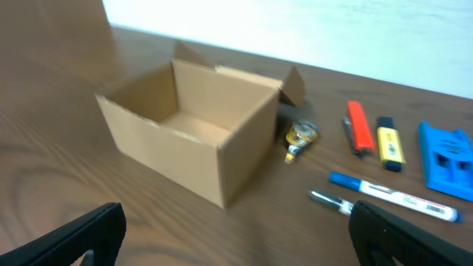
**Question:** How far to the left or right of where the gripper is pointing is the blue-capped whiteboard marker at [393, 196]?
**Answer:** Best guess: 18.8 cm right.

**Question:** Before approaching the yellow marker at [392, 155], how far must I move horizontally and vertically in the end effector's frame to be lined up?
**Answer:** Shift 21.9 cm right and 9.7 cm down.

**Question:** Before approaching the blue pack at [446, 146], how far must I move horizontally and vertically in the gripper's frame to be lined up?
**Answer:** Go 28.9 cm right and 8.2 cm down.

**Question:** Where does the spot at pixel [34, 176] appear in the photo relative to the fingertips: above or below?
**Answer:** In the photo, the spot at pixel [34, 176] is above the fingertips.

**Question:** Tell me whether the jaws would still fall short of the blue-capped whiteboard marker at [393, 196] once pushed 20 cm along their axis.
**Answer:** No.

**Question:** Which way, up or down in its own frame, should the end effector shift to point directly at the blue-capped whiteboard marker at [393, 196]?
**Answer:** Move the gripper down.

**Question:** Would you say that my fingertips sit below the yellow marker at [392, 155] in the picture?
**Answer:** Yes.

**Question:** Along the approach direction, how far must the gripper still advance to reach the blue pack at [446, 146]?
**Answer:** Approximately 21.8 cm.

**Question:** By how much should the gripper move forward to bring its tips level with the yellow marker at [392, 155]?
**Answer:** 21.9 cm in the pointing direction.

